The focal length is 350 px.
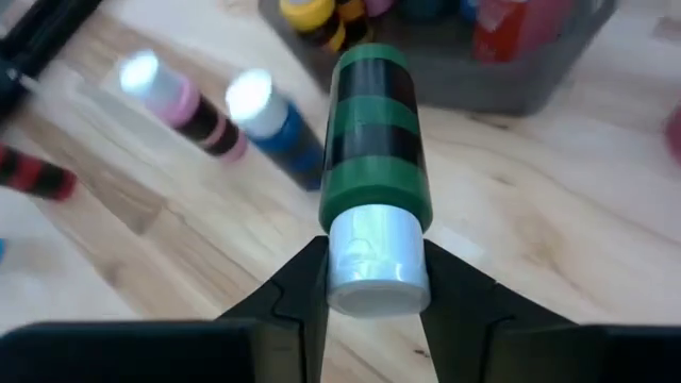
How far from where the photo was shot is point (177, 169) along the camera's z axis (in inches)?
11.90

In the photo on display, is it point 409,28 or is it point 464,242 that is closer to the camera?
point 464,242

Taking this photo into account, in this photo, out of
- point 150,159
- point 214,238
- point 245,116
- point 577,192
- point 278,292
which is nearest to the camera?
point 278,292

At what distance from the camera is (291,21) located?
22.2 centimetres

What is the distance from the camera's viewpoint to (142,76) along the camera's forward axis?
0.20 m

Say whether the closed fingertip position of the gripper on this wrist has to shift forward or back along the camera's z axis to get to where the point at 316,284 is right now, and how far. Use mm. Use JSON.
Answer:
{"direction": "back", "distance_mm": 34}

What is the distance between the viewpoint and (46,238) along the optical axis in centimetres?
31.8

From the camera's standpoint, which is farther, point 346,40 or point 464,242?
point 346,40

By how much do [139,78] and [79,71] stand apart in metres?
0.27

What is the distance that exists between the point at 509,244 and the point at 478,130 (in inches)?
3.17

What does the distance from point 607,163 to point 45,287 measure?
1.441ft

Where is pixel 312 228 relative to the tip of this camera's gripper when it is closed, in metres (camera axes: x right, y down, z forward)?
(-0.032, 0.007, 0.139)

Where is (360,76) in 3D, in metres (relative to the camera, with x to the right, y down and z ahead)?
(0.006, -0.042, 0.124)

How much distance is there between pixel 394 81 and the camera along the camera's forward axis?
0.12 meters

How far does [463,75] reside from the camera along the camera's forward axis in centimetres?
21.4

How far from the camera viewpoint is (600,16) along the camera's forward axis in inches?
7.15

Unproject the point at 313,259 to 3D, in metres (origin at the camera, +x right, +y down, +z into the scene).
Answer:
(-0.007, 0.017, 0.088)

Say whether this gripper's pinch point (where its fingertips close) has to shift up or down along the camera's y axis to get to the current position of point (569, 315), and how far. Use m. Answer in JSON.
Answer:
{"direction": "down", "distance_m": 0.049}

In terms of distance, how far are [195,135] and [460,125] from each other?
18.8 cm

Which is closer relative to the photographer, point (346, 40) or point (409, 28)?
point (346, 40)

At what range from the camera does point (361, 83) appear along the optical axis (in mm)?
121

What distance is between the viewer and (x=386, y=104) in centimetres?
11.3

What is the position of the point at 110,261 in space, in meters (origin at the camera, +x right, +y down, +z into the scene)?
(-0.194, 0.057, 0.288)

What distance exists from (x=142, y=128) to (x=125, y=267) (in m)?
0.13

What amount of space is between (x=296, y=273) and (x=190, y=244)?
0.730 ft

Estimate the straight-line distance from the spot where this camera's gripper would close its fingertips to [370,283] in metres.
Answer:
0.03

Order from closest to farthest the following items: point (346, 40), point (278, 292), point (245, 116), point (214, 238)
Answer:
point (278, 292) < point (245, 116) < point (346, 40) < point (214, 238)
